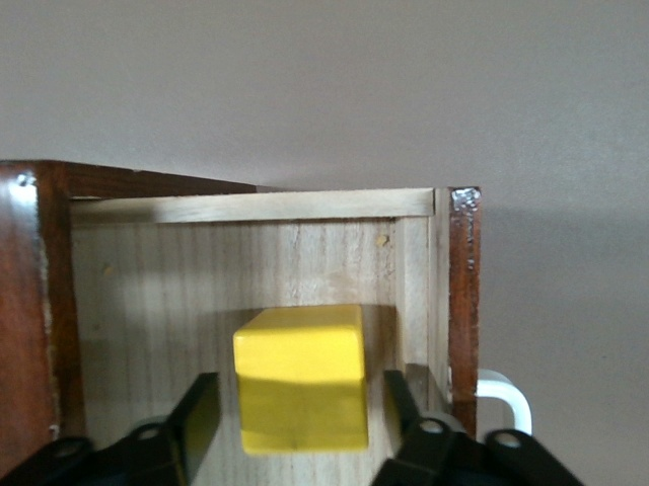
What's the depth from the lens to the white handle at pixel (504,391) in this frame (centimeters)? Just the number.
15.9

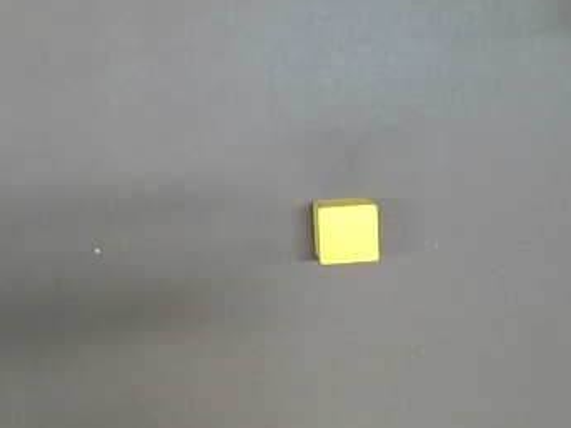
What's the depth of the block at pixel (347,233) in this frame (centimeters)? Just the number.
54.9

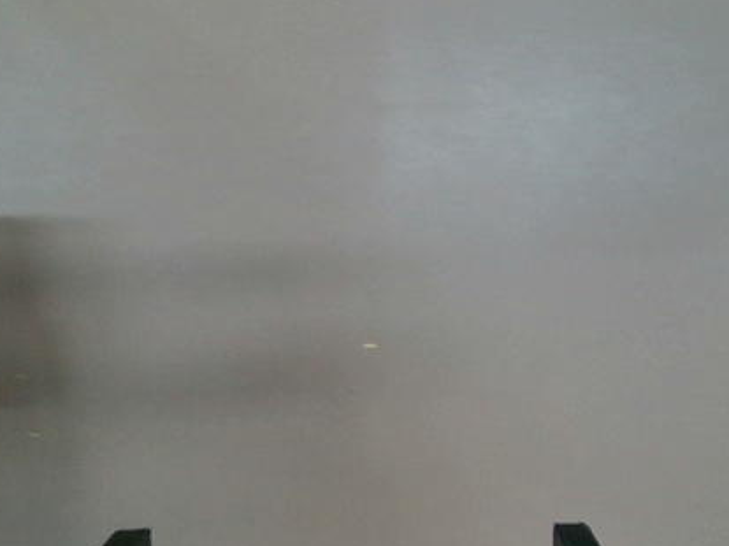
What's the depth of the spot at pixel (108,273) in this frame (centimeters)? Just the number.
60.2

